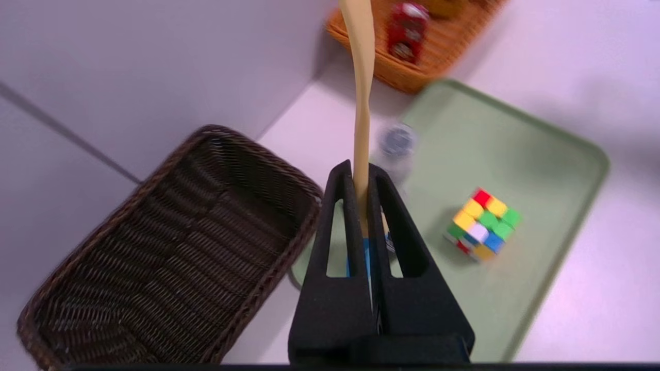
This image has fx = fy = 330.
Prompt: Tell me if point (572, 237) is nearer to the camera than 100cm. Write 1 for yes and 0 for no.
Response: 1

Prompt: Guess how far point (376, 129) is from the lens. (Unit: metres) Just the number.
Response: 0.503

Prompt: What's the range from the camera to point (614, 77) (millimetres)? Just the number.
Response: 491

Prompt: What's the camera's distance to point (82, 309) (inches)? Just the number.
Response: 14.5

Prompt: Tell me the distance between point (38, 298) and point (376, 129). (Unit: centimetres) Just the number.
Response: 44.9

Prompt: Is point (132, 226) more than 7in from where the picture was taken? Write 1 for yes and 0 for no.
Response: 1

